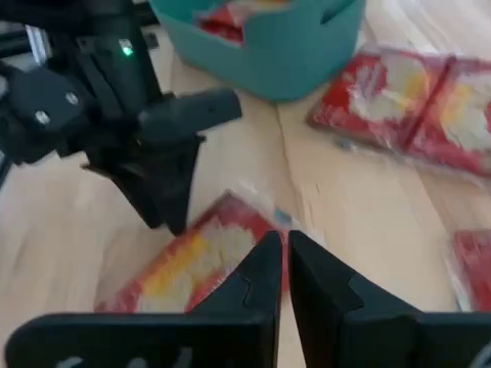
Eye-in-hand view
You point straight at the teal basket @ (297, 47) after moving 0.030 meters to the right and 0.070 meters up.
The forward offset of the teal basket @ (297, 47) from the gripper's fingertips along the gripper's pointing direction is 0.255 meters.
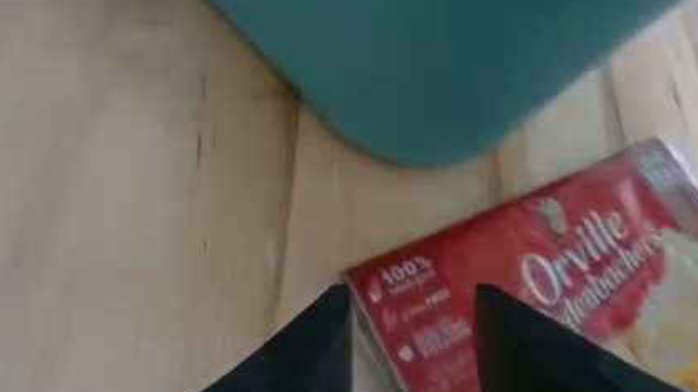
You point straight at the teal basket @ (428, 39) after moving 0.004 meters to the right and 0.049 meters up.
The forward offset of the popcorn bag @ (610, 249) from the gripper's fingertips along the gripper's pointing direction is 0.076 meters.
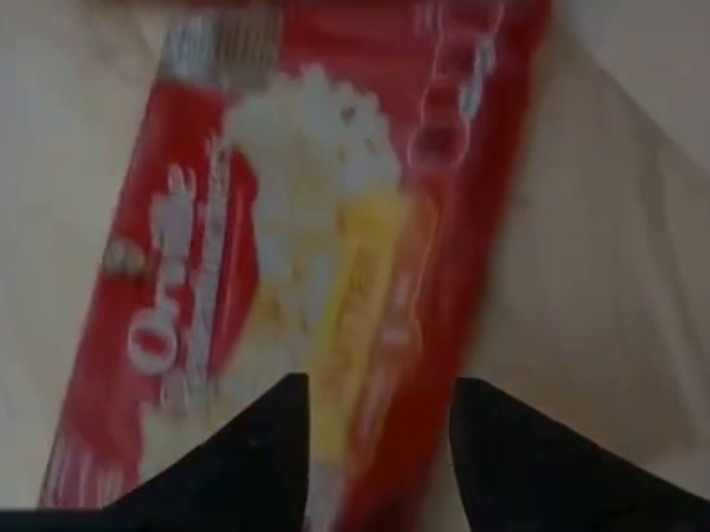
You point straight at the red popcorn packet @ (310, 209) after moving 0.017 meters to the left and 0.027 meters up.
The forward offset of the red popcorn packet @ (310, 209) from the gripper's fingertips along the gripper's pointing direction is 0.052 meters.
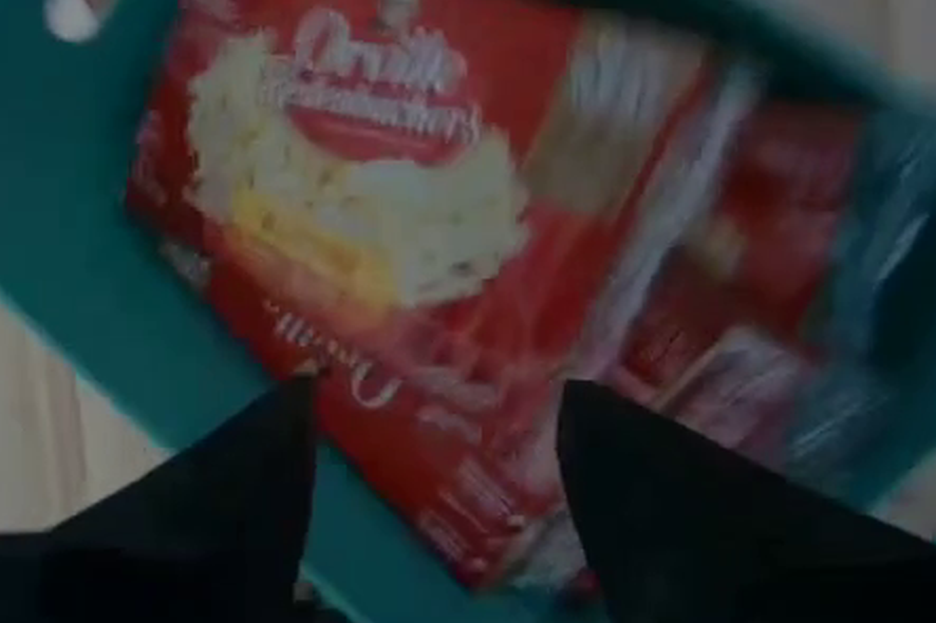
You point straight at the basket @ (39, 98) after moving 0.116 meters to the left and 0.041 meters up.
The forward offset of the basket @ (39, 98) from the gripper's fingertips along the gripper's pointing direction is 0.118 meters.
